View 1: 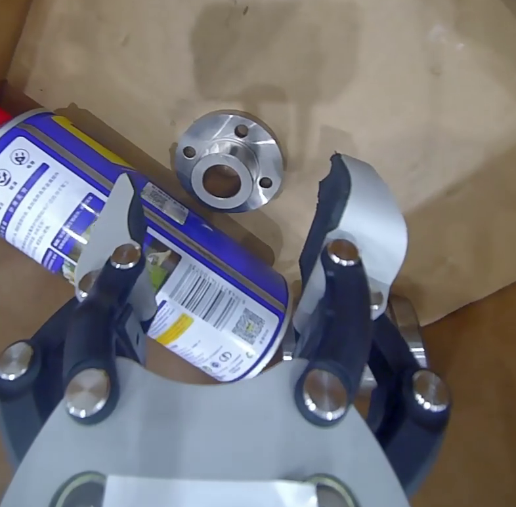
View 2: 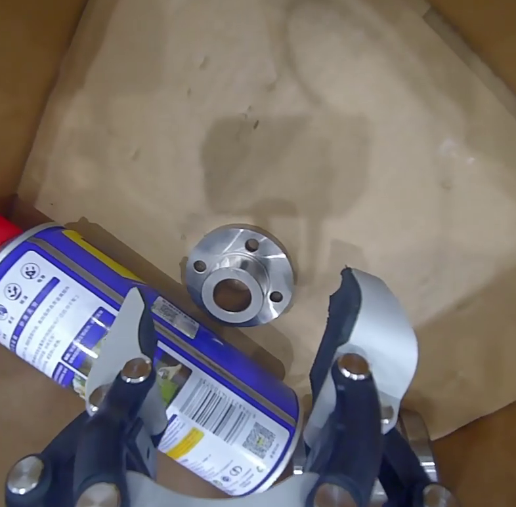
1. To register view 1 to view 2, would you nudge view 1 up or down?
down
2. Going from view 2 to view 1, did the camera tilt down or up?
down
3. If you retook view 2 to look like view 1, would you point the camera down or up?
down
